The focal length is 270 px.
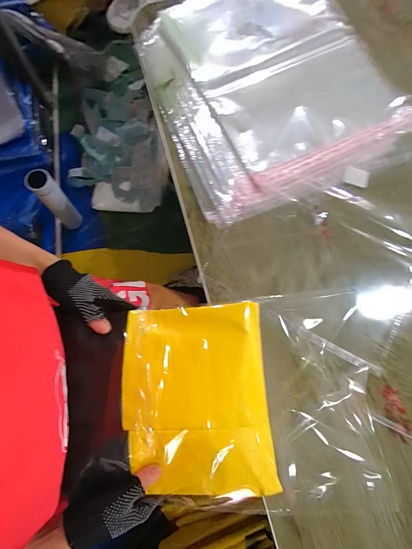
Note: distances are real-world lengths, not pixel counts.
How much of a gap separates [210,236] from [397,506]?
454 mm

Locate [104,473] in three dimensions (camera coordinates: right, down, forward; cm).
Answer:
(-12.4, 24.3, 30.1)

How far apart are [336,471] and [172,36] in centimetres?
80.1

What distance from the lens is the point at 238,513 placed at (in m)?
0.577

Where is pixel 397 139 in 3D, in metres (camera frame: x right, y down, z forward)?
(0.333, -0.229, 0.520)

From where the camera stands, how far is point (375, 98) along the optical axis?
54.2 centimetres

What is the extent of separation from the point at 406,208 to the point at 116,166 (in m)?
0.872

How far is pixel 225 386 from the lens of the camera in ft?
1.063

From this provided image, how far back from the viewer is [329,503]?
1.103ft

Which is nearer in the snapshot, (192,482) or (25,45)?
(192,482)

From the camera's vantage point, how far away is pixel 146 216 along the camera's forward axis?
3.196 ft

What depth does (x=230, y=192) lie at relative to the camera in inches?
18.59

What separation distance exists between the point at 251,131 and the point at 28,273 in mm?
423

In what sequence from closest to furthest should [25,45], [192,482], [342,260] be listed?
1. [192,482]
2. [342,260]
3. [25,45]

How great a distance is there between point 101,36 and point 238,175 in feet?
3.697

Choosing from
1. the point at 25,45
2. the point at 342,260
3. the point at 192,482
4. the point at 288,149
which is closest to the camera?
the point at 192,482

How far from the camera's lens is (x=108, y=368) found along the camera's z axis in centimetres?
32.6

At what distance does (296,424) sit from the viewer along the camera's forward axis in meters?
0.357

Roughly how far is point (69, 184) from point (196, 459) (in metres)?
1.004

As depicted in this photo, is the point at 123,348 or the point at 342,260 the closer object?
the point at 123,348

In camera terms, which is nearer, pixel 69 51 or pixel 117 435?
pixel 117 435

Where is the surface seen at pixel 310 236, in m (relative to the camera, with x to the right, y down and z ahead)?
(0.168, -0.056, 0.462)

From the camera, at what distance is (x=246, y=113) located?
0.526m
